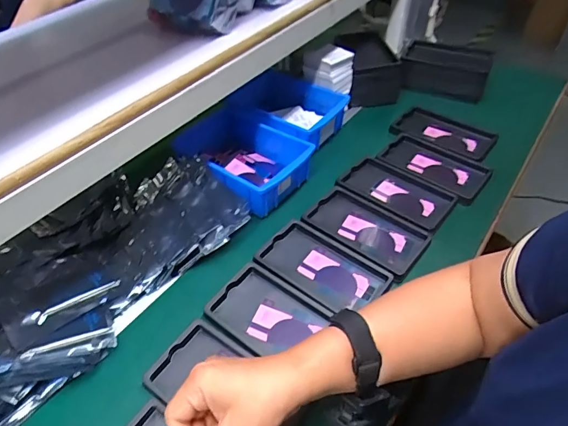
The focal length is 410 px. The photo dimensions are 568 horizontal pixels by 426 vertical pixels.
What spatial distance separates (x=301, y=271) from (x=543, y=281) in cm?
28.9

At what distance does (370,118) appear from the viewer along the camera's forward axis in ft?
2.602

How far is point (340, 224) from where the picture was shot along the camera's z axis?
0.599m

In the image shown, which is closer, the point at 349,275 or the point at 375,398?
the point at 375,398

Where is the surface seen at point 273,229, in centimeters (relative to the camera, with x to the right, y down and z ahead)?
(-1.7, 2.4, 62.8)

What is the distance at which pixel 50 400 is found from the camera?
1.361ft

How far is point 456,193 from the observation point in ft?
2.115

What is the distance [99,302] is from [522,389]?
42.8 centimetres

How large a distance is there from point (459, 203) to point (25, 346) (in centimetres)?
59.9

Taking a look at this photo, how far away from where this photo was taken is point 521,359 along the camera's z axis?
29.5 centimetres

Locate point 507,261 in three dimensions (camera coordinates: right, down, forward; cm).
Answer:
(18.2, 3.9, 35.2)

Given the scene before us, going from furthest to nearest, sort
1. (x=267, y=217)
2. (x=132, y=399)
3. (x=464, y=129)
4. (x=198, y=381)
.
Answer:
(x=464, y=129) → (x=267, y=217) → (x=132, y=399) → (x=198, y=381)

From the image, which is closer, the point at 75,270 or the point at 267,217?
the point at 75,270

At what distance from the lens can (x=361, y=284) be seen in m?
0.537

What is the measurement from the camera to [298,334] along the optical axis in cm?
48.5

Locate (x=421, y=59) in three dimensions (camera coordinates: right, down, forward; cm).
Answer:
(26.4, -29.8, 82.2)

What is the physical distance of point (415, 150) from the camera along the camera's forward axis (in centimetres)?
72.7

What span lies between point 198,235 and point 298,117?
1.086 feet

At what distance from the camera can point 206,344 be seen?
1.536 ft

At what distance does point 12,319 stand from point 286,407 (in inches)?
12.86

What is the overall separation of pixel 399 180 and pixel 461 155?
0.125m

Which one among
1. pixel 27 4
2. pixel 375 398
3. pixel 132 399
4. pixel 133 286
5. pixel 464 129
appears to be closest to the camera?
pixel 375 398

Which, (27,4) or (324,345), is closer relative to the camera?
(324,345)
